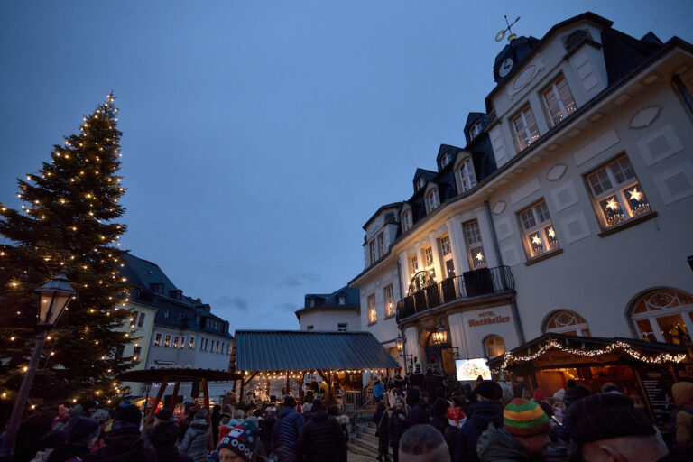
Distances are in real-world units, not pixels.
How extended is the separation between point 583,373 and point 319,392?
1056 centimetres

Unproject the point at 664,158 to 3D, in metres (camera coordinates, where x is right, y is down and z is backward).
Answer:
(8.76, -2.00, -8.55)

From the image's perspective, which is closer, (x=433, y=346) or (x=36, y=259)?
(x=36, y=259)

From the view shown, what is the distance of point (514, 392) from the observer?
915 centimetres

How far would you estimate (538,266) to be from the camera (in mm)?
11750

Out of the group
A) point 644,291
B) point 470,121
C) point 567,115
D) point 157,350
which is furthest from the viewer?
point 157,350

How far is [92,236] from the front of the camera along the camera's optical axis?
9891mm

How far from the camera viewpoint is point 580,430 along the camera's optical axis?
150 centimetres

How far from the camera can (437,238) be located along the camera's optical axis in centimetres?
1631

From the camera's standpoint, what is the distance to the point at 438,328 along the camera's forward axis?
14.4 metres

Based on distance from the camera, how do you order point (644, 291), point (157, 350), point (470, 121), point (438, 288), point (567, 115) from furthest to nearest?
point (157, 350) → point (470, 121) → point (438, 288) → point (567, 115) → point (644, 291)

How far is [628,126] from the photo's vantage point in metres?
9.45

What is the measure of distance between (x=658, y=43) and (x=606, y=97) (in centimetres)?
680

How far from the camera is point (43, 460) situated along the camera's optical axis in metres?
3.32

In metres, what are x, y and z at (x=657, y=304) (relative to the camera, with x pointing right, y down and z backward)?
(8.50, 2.01, -8.49)

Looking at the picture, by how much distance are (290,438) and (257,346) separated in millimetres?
9266

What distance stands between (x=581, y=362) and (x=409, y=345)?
31.8 ft

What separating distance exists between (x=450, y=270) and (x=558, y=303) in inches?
204

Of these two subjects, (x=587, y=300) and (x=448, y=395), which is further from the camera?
(x=448, y=395)

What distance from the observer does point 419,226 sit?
55.1 ft

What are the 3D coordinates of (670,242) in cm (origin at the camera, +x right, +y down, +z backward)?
(858, 30, -822)

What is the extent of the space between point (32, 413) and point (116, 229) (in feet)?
17.8
